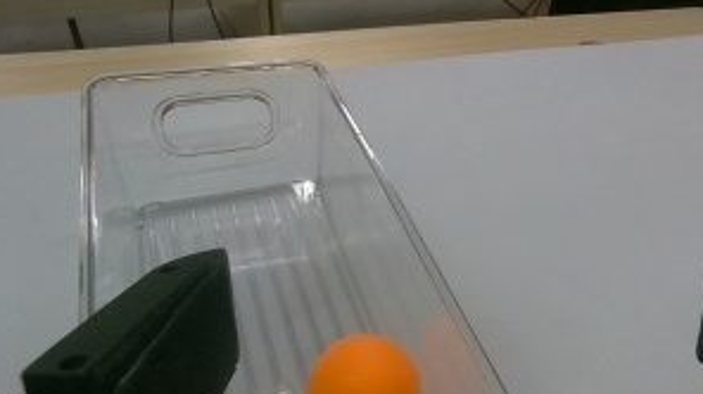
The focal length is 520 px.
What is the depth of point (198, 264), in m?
0.084
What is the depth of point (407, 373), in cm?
17.7
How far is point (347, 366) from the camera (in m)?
0.173
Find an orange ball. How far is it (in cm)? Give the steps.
Position in the image: (364, 388)
Edges: (309, 391), (419, 391)
Span in pixels = 419 - 309 = 110 px
Actual span ~ 3.7 cm
Depth = focal length * actual span / span in pixels = 520 * 3.7 / 110 = 17.5 cm
